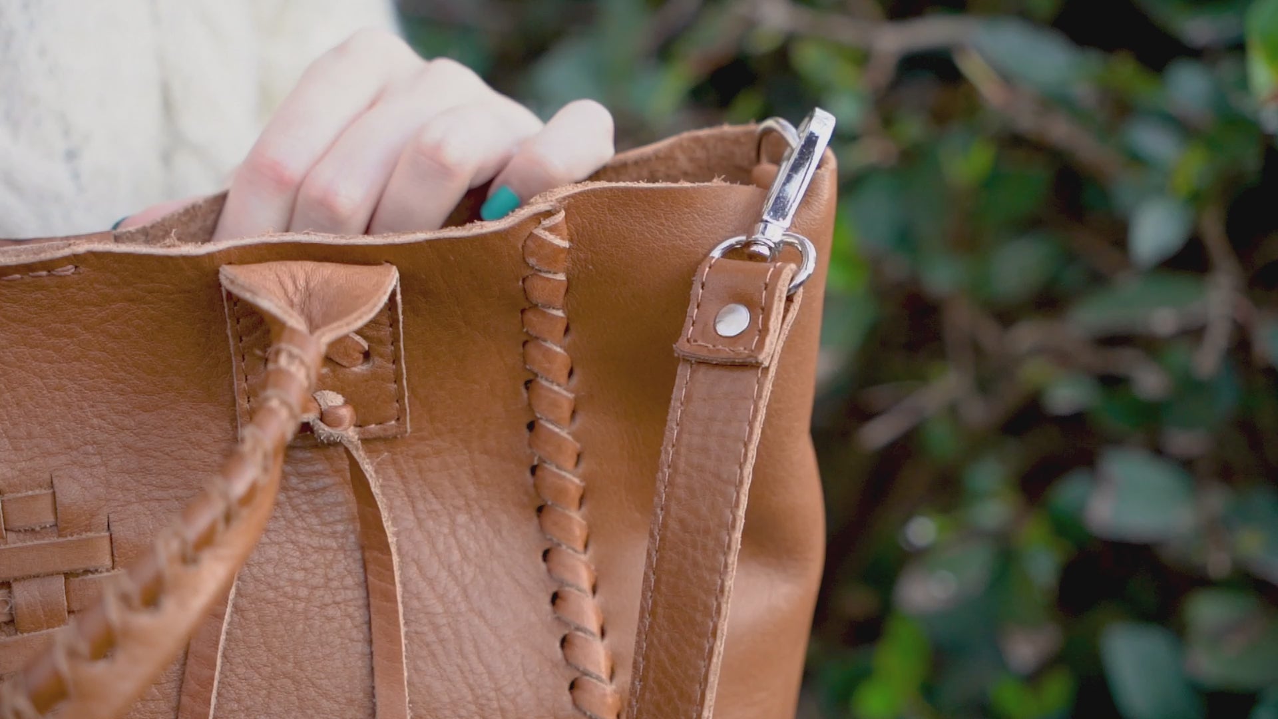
The photo places the silver hardware ring at <775, 251> at a depth of 32 centimeters.
